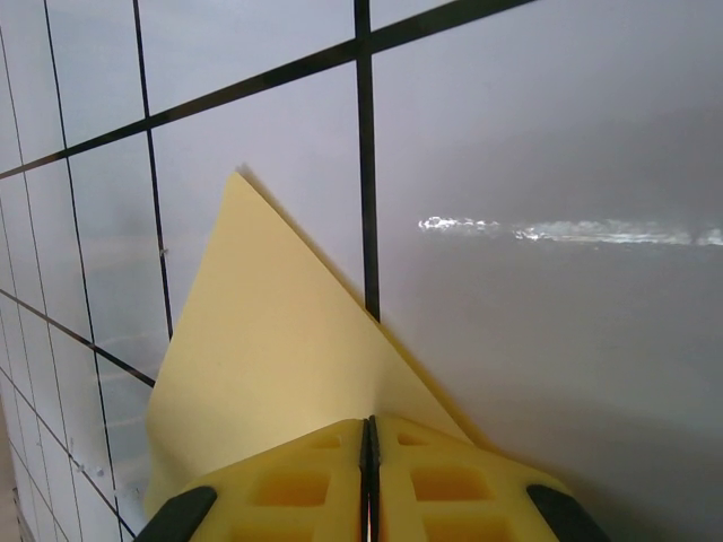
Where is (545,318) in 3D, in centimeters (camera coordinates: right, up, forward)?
(2.8, -0.7, 6.7)

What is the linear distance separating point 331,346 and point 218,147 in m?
0.064

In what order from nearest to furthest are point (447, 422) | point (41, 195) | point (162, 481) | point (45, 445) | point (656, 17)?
point (656, 17) → point (447, 422) → point (162, 481) → point (41, 195) → point (45, 445)

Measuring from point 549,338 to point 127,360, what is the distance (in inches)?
7.55

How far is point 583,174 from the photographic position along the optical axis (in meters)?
0.060

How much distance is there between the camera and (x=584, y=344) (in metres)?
0.064

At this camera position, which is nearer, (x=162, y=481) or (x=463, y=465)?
(x=463, y=465)

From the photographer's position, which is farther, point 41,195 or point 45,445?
point 45,445

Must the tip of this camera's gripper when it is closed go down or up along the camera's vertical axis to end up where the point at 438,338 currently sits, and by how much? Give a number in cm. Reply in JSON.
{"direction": "up", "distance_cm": 2.3}

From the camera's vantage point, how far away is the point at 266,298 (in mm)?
115

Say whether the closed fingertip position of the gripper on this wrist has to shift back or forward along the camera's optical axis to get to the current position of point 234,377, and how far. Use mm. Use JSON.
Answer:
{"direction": "forward", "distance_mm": 40}

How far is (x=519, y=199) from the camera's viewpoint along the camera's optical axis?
0.067 metres

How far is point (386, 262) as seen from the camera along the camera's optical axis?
0.285 feet

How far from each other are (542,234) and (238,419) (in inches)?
4.18

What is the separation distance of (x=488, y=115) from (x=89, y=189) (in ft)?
0.641

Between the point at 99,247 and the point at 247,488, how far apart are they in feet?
0.589

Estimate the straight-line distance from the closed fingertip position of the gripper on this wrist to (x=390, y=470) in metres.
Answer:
0.027

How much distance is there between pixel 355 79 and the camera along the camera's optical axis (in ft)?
0.280

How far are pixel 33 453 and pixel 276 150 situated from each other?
0.485 metres

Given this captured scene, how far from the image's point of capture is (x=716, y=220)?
51 mm

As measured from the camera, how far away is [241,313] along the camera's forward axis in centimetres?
12.4

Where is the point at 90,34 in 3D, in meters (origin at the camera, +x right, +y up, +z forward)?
(-0.106, 0.095, 0.174)

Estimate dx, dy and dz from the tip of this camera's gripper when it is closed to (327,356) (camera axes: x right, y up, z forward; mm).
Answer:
(-10, 16, 9)

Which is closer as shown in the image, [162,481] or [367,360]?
[367,360]

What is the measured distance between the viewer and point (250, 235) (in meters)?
0.115

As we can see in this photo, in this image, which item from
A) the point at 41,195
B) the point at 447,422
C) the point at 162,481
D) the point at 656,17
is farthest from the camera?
the point at 41,195

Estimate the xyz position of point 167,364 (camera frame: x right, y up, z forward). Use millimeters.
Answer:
(-72, -33, 165)
